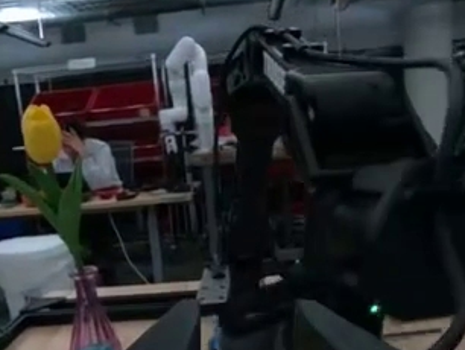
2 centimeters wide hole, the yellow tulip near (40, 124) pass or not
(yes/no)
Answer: No.
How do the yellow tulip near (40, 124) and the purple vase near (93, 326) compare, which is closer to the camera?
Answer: yellow tulip
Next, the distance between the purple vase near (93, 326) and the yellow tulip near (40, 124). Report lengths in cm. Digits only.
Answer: 23.8
